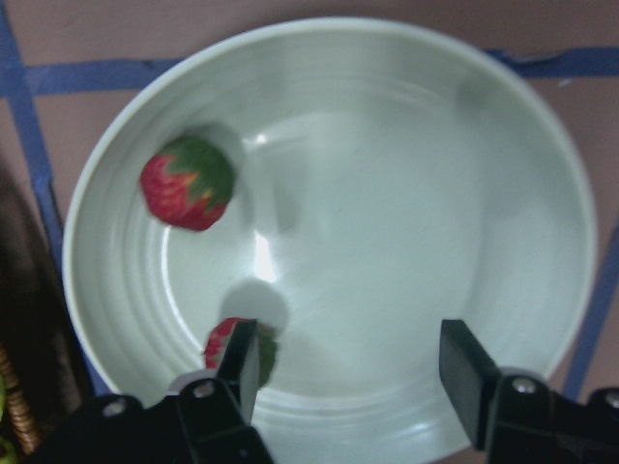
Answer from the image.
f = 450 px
1. If the robot grabbed at the view's centre and missed the red strawberry at <188, 179>, which way should the next attempt move, left or right?
left
2. If one arm comes in from the left edge of the photo and another from the right, which arm is nearer to the pale mint plate at <411, 195>, right or left?
right
